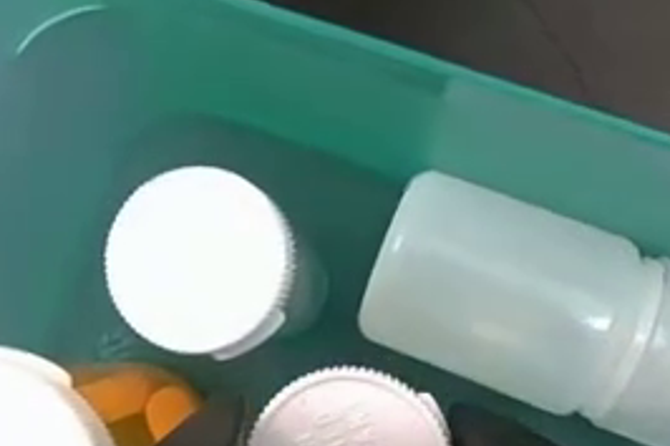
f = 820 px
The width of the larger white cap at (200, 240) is 0.026 m.
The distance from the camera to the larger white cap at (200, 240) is 0.110 m.
